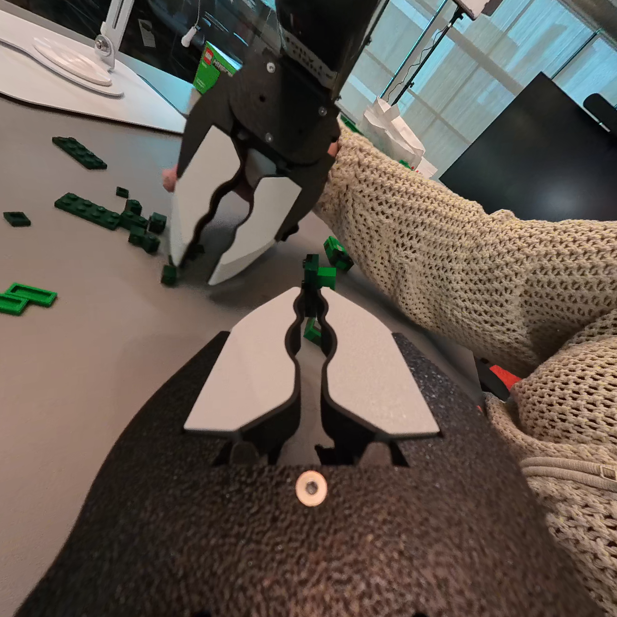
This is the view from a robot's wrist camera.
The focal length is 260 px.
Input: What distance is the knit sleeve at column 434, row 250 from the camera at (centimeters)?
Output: 28
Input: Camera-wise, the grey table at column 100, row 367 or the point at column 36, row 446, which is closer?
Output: point at column 36, row 446
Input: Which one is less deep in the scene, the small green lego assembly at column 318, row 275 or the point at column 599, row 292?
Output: small green lego assembly at column 318, row 275
